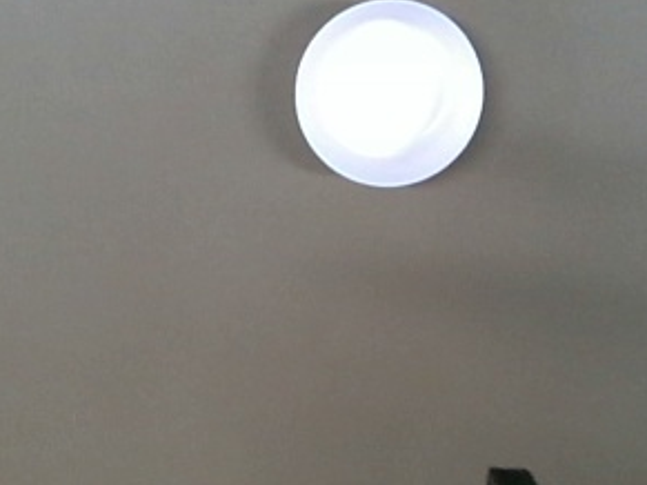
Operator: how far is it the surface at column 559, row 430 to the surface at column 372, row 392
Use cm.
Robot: It's about 14.1 cm.
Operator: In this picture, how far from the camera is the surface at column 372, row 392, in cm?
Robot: Around 64.6 cm.
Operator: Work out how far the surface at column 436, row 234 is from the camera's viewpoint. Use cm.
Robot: Estimated at 61.6 cm.
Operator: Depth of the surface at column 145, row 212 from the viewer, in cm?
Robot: 61.2 cm or so.
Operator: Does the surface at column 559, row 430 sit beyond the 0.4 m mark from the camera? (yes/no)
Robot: Yes
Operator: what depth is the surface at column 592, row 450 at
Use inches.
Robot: Somewhere near 25.8 in.
